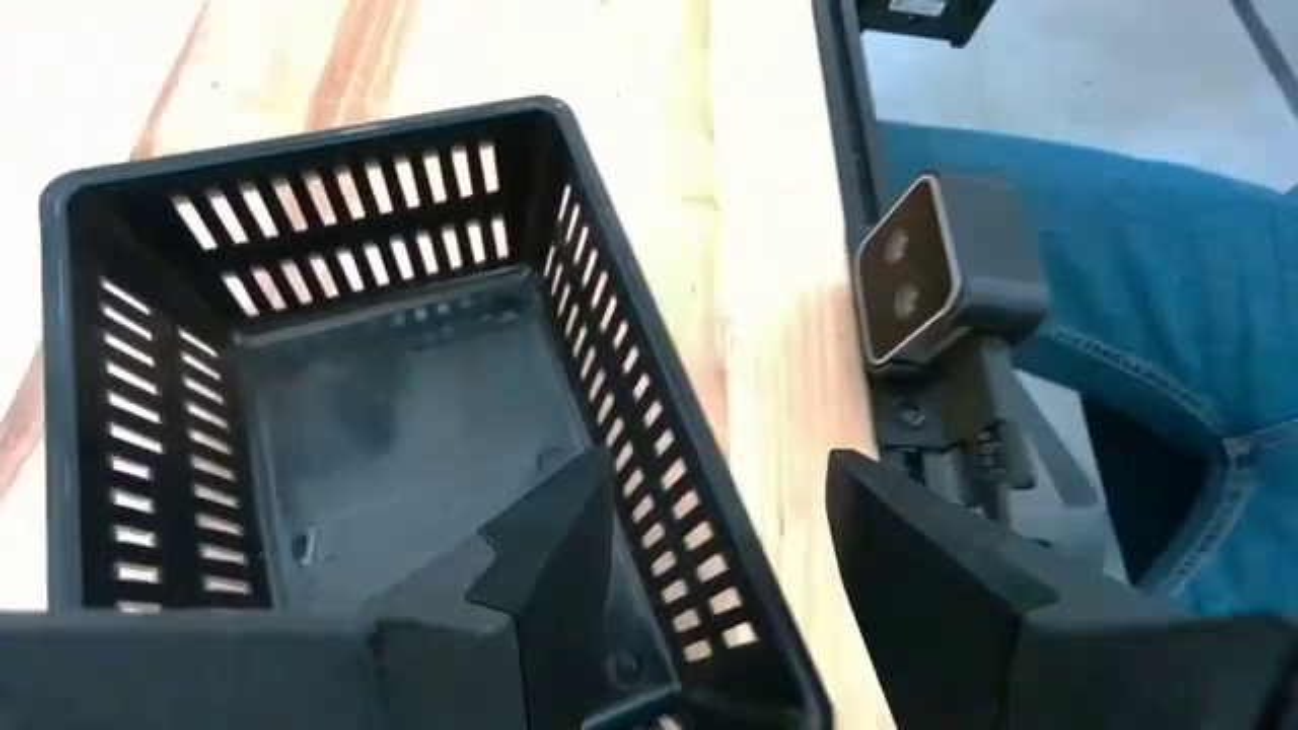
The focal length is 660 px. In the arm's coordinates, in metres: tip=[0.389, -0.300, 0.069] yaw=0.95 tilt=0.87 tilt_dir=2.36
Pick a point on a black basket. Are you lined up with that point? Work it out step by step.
Black basket: at (362, 355)
Going straight down, the gripper lands at: (666, 547)
Gap right in the image: about -0.082 m
Gap up in the image: about 0.057 m
Image right, in the arm's axes = (cos(yaw), sin(yaw)) = (cos(0.95), sin(0.95)) = (0.582, 0.813)
Image up, in the arm's axes = (-sin(yaw), cos(yaw)) = (-0.813, 0.582)
Move = gap right * image right + gap up * image up = -0.082 * (0.582, 0.813) + 0.057 * (-0.813, 0.582) = (-0.094, -0.033) m
New position = tip + move = (0.389, -0.300) + (-0.094, -0.033) = (0.295, -0.333) m
Length of the move = sqrt((-0.094)^2 + (-0.033)^2) = 0.100 m
Lined up (within 0.02 m)? 0.100 >= 0.02, so no
